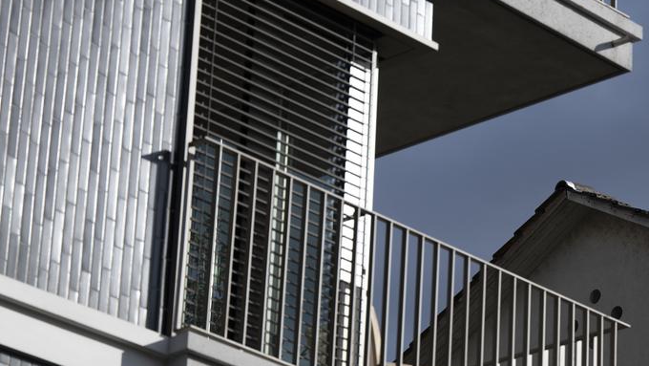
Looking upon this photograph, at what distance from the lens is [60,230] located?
10.7 meters

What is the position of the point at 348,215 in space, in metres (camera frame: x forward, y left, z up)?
(12.64, -0.16, -0.22)

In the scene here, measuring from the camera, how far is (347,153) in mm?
12863

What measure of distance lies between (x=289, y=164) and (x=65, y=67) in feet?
6.93

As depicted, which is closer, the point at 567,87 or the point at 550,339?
the point at 567,87

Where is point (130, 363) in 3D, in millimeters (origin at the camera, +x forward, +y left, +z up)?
(10674, 1085, -1009)

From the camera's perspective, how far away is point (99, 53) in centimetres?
1128

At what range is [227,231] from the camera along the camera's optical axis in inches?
462

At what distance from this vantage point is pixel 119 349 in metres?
10.6

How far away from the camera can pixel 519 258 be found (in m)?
25.8

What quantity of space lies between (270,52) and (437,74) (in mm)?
2228

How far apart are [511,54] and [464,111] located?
3.09 ft

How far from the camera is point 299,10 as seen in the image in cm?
1281

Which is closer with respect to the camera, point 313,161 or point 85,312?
point 85,312

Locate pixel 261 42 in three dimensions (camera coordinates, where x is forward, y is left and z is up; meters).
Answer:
(12.34, 0.40, 0.91)

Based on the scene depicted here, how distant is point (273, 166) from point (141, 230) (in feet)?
3.28

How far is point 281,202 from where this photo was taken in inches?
482

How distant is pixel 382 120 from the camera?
600 inches

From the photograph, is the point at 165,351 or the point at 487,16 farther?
the point at 487,16

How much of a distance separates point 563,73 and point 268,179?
336cm

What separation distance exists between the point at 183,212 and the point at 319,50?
2070mm

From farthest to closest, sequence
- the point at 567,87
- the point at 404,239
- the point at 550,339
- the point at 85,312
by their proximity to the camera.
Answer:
the point at 550,339 > the point at 567,87 > the point at 404,239 > the point at 85,312

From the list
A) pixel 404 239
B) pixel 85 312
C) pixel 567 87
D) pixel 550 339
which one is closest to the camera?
pixel 85 312
